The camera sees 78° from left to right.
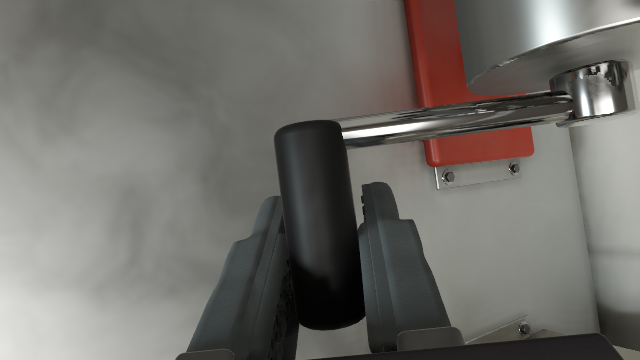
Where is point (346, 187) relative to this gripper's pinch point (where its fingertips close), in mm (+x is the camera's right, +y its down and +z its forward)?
(4, -14, -38)

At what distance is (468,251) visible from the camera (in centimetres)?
33.1

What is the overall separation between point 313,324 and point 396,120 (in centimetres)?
6.4

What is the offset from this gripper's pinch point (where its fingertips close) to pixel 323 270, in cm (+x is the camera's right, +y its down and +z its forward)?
(-0.3, 0.9, -4.3)

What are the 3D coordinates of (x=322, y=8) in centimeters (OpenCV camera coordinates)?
(0.2, -12.3, 28.4)

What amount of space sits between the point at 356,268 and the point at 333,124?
0.042 meters

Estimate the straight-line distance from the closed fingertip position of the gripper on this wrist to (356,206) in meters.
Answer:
0.130

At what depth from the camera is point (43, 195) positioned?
0.193 meters

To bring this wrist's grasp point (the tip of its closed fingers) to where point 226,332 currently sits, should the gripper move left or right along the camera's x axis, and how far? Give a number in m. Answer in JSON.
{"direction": "left", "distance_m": 0.024}

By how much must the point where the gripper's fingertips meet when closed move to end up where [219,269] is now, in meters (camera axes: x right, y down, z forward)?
(-0.063, 0.037, 0.078)

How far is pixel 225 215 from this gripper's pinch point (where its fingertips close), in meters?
0.103

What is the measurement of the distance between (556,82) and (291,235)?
9.5cm

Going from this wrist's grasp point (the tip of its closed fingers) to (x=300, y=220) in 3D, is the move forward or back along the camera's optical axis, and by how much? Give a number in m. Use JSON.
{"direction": "back", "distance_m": 0.041}

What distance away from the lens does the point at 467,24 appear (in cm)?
12.4

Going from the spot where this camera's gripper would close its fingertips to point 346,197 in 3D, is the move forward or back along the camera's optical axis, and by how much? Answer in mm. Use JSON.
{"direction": "back", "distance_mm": 39}

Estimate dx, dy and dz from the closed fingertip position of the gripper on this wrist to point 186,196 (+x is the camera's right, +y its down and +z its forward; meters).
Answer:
(-0.080, -0.006, 0.073)

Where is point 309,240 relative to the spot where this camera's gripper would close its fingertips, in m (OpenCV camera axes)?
(-0.007, 0.001, -0.043)

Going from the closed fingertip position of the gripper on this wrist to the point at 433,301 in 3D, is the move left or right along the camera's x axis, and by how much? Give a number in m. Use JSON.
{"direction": "right", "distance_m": 0.020}

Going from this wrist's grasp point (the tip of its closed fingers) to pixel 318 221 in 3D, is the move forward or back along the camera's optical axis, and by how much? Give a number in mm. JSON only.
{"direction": "back", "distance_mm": 43}

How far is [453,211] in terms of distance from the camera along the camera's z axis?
1.073 ft
